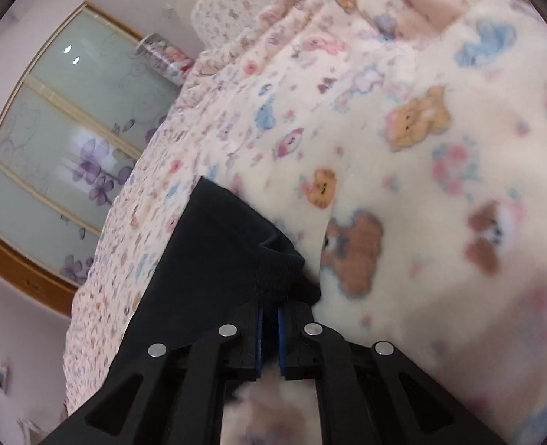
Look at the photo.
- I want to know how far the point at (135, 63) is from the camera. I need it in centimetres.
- Roughly 140.1 cm from the viewpoint.
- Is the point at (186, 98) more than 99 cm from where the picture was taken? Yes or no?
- No
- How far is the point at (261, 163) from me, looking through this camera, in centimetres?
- Depth: 16.8 cm.
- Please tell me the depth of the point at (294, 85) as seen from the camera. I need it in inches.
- Somewhere near 7.0 in.
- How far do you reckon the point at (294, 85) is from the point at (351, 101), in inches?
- 3.2 in or so.
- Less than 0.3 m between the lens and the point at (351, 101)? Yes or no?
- Yes
